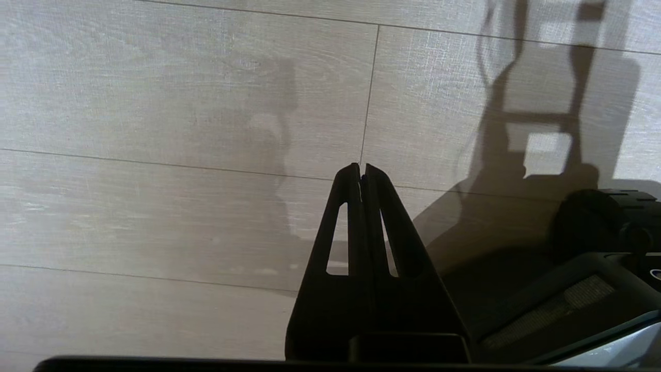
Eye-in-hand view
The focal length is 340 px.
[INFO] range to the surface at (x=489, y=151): 44 cm.
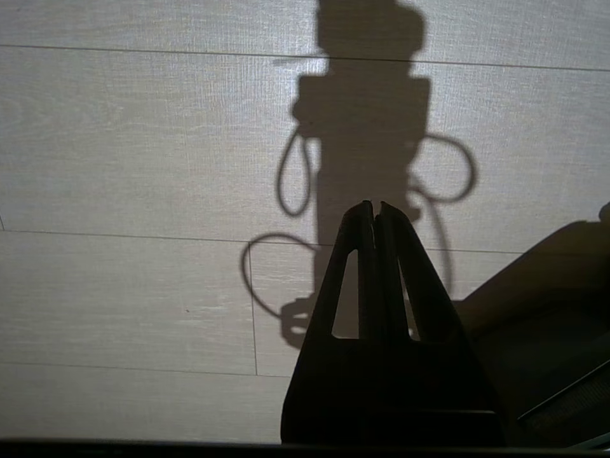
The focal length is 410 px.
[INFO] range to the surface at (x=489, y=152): 41 cm.
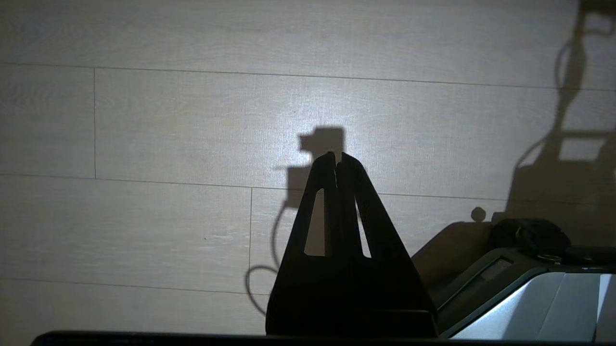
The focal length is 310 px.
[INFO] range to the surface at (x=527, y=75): 53 cm.
